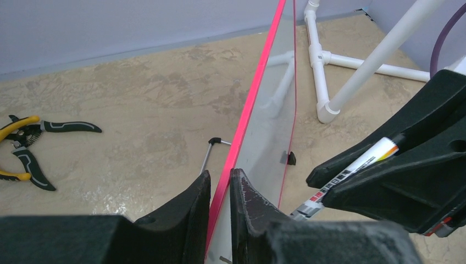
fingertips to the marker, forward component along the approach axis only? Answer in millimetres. 5
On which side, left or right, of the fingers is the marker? right
